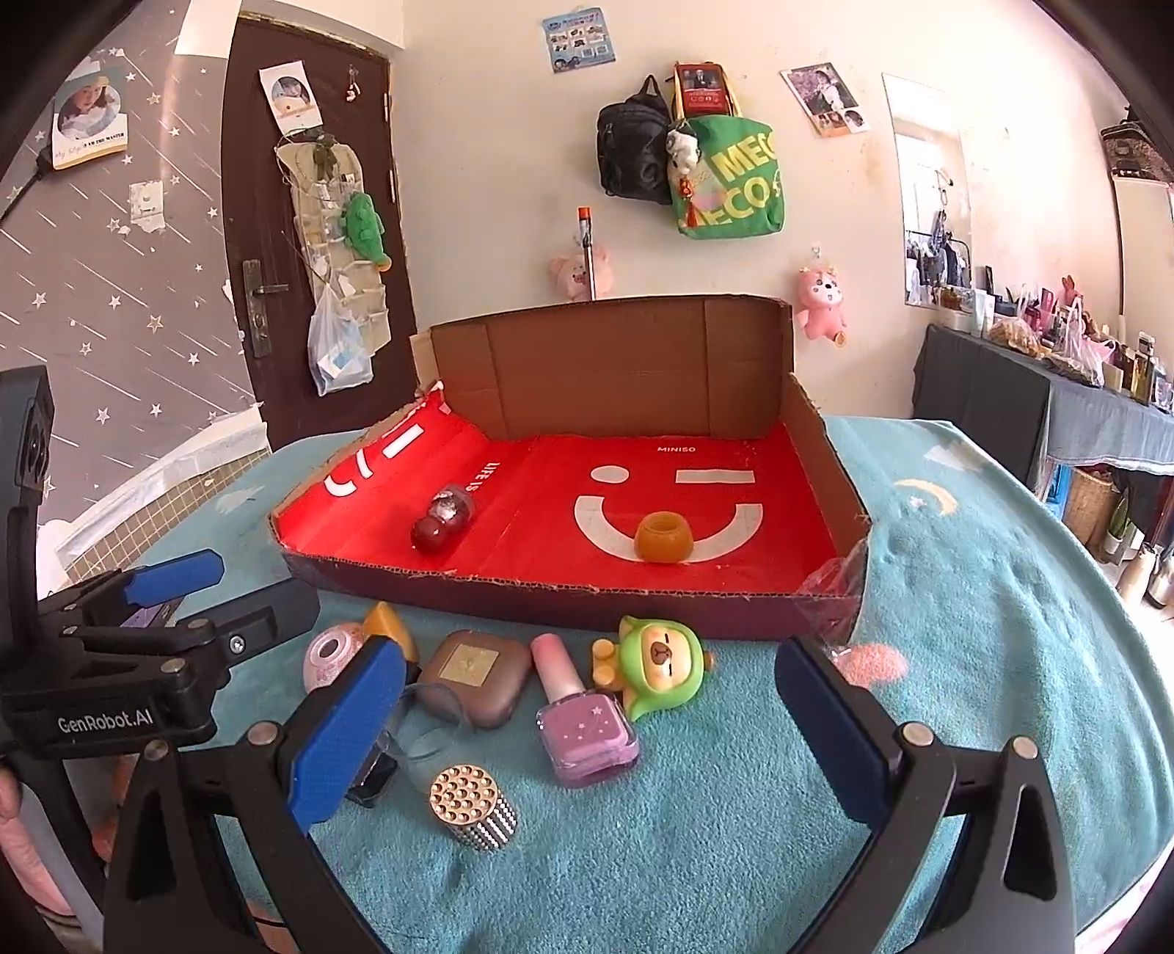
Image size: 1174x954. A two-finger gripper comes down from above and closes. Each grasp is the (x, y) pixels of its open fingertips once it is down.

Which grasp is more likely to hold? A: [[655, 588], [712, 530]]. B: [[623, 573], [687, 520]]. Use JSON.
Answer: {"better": "B", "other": "slips"}

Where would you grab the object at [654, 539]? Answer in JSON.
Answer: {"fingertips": [[619, 549], [709, 547]]}

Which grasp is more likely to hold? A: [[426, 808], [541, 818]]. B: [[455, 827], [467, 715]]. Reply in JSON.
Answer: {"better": "A", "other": "finger_hits_object"}

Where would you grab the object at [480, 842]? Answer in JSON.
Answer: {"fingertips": [[432, 849], [527, 782]]}

